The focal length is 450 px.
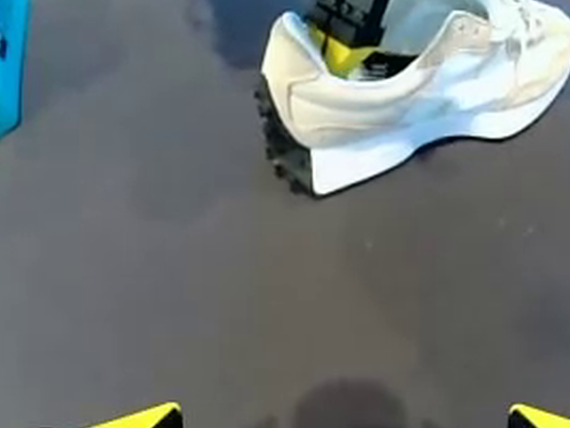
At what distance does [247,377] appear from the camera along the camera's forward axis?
10.49 inches

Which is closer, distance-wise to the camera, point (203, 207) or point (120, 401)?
point (120, 401)

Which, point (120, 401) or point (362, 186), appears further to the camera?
point (362, 186)

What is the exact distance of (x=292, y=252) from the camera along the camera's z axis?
0.306 meters

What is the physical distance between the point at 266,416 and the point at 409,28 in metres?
0.284

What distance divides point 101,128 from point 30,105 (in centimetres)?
13.7

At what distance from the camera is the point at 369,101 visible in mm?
260

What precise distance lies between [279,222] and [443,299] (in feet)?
0.410

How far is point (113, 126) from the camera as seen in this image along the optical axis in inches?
15.90

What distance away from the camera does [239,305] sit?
292 millimetres

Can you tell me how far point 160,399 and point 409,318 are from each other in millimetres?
169

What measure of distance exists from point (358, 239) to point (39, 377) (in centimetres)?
25.9

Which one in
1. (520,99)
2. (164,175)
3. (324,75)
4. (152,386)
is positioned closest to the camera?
(324,75)

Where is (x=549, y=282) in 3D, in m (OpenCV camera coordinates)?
(0.177, 0.045, 0.263)

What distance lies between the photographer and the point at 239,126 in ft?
1.230

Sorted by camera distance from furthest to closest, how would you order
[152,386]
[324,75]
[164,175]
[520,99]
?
[164,175] > [520,99] > [152,386] > [324,75]

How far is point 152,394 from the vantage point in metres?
0.269

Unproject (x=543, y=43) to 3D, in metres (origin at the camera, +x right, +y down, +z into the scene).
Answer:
(0.200, -0.140, 0.297)

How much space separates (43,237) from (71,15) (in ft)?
1.231

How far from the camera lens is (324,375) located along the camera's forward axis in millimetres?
259

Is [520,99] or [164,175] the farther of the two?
[164,175]

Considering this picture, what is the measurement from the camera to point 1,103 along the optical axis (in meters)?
0.410

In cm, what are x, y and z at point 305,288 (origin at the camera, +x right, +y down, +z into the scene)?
(1.3, 4.9, 29.1)
